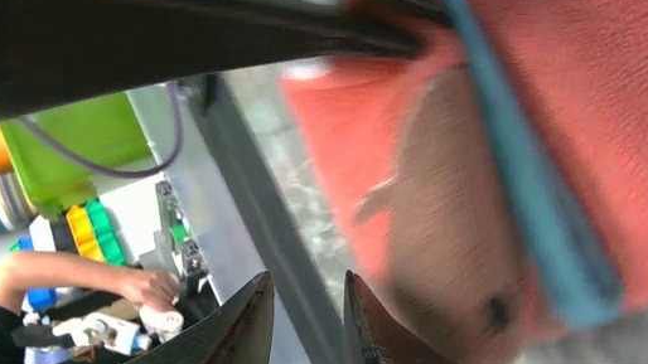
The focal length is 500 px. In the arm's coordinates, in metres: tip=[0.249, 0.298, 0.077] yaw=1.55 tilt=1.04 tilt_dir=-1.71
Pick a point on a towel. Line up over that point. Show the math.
Towel: pixel (618, 74)
Where the gripper would land: (473, 208)
Offset right in the picture ≈ 0.029 m
Offset up in the picture ≈ 0.064 m
Picture right, in the arm's axes = (cos(yaw), sin(yaw)) = (cos(1.55), sin(1.55)) = (0.021, 1.000)
Picture up, in the arm's axes = (-sin(yaw), cos(yaw)) = (-1.000, 0.021)
Move = offset right × picture right + offset up × picture up = 0.029 × (0.021, 1.000) + 0.064 × (-1.000, 0.021) = (-0.063, 0.030) m
New position = tip + move = (0.249, 0.298) + (-0.063, 0.030) = (0.186, 0.328) m
Length of the move = √((-0.063)² + 0.030²) = 0.070 m
Already lined up (within 0.02 m)? 0.070 ≥ 0.02, so no
